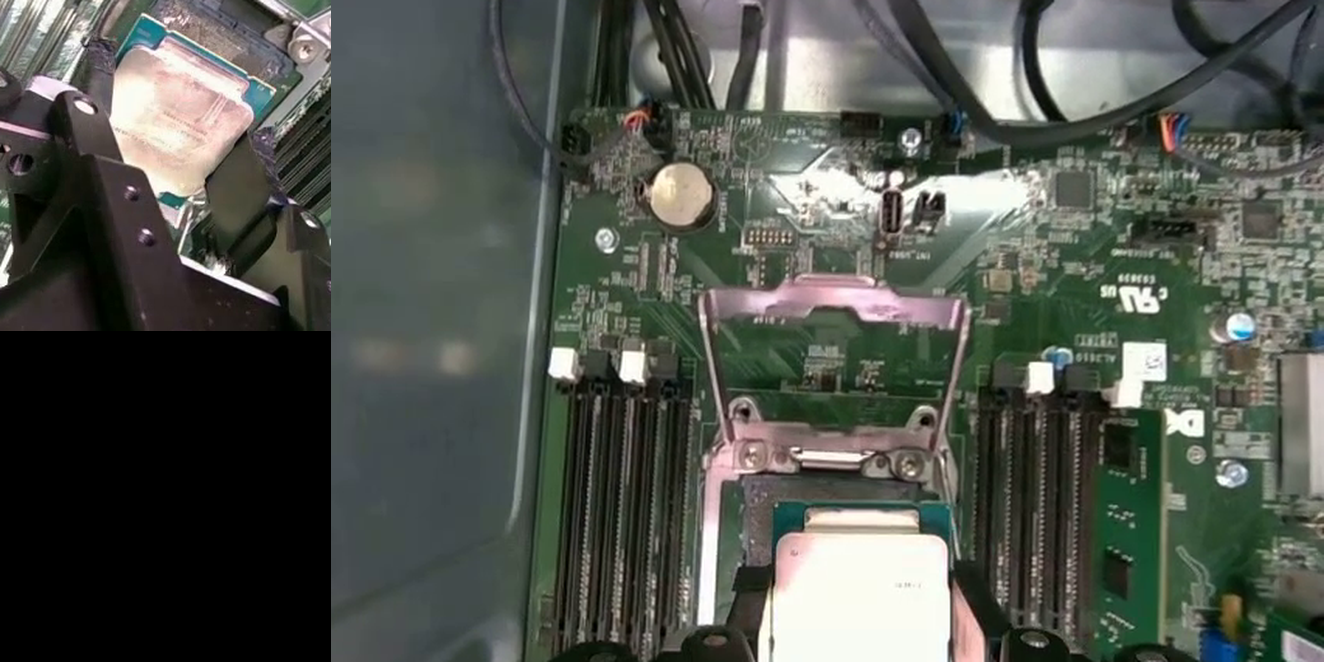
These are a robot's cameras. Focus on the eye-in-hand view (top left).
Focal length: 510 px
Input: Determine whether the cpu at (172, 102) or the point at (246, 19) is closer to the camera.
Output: Should be the cpu at (172, 102).
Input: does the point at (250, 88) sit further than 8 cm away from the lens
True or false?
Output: True
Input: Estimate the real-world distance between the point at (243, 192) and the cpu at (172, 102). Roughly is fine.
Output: Roughly 3 cm in a straight line.
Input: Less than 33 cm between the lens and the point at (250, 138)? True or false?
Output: True
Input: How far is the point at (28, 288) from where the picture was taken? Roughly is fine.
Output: The camera is 7 cm from the point at (28, 288).
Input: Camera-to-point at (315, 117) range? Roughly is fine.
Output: 19 cm or so.
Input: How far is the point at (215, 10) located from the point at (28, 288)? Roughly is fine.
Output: approx 12 cm
